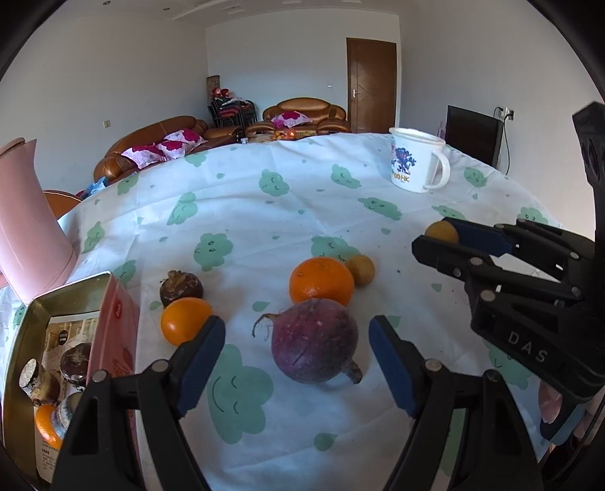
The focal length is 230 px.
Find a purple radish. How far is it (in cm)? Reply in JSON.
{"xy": [314, 340], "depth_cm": 10.6}
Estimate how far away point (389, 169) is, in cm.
38.7
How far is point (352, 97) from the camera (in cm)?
322.6
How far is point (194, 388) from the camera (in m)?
0.070
